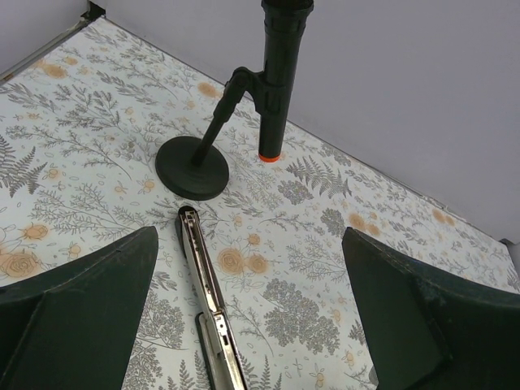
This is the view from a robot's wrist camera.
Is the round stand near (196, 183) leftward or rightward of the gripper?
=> left
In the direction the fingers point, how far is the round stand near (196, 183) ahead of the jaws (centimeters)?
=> 23.3
